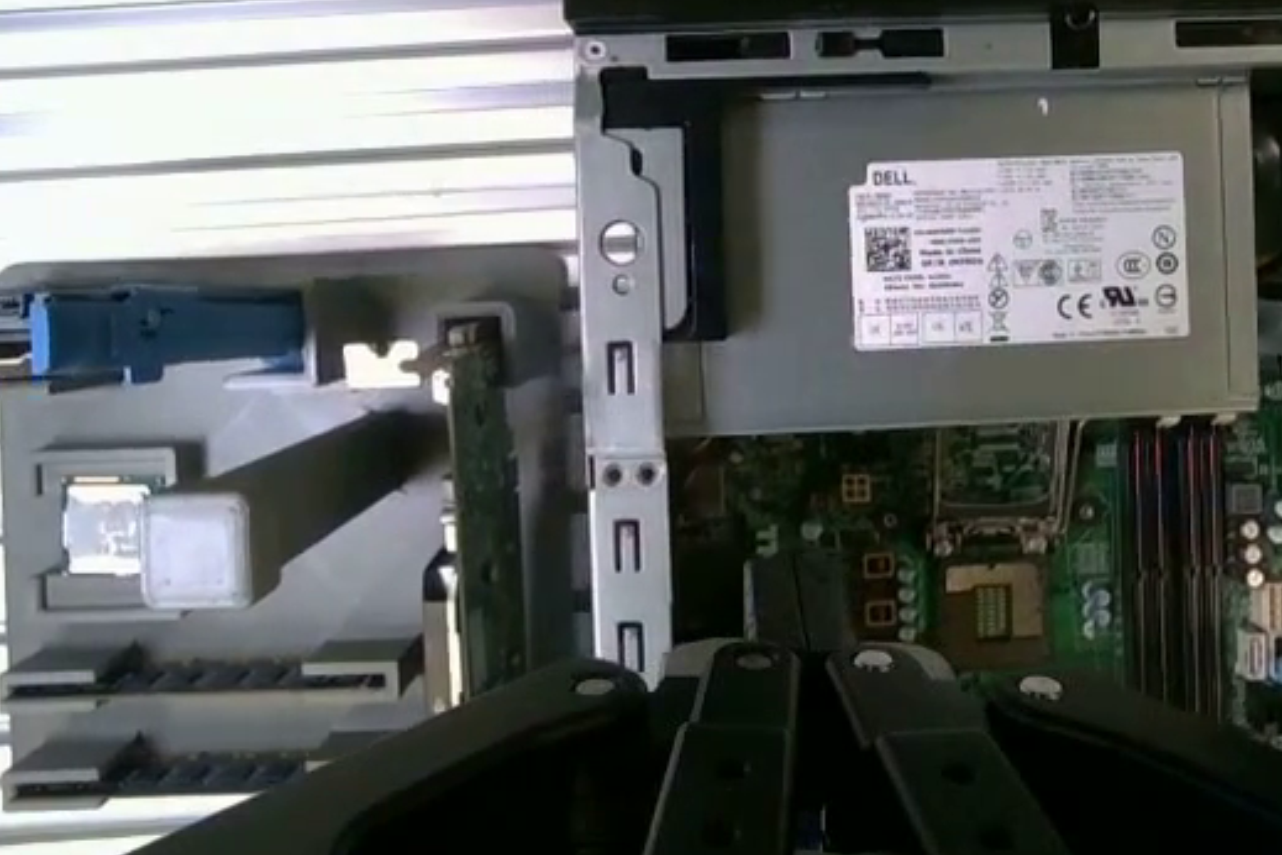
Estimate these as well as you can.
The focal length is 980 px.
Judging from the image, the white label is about 0.077 m long.
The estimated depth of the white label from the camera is 0.223 m.
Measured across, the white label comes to 0.042 m.
